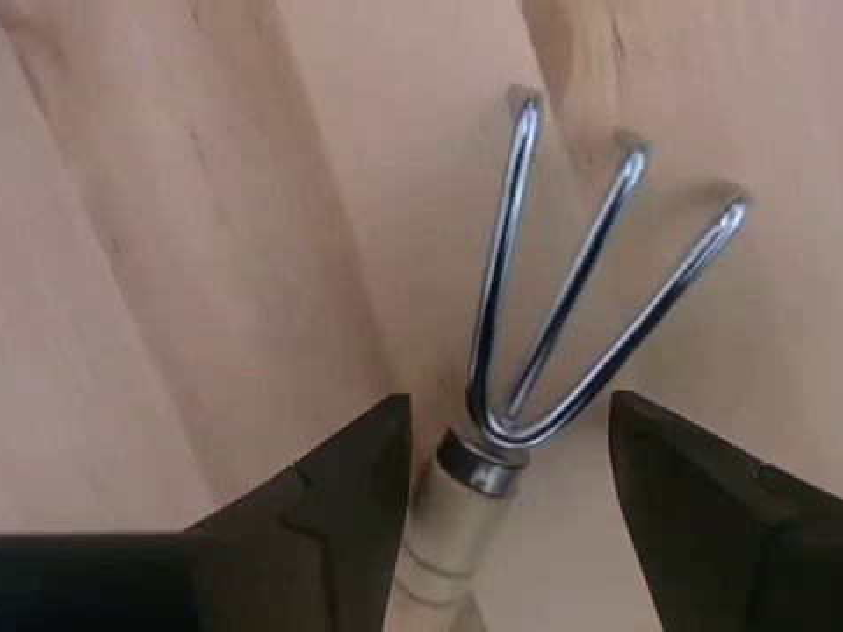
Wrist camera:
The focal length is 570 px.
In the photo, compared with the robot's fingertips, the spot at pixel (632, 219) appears higher.
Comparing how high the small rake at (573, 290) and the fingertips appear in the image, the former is higher.
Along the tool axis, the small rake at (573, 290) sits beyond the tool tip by 0.8 cm.
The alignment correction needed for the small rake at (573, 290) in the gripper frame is 1.1 cm right and 2.3 cm up.
